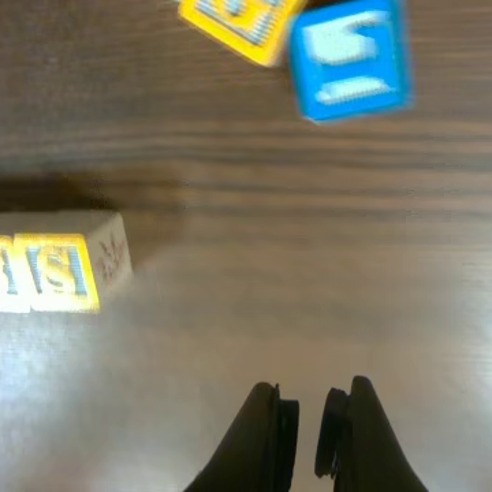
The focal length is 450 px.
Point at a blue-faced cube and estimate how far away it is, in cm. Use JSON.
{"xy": [349, 52], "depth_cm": 12.7}
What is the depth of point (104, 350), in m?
0.221
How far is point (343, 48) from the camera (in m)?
0.127
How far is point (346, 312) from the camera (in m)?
0.195
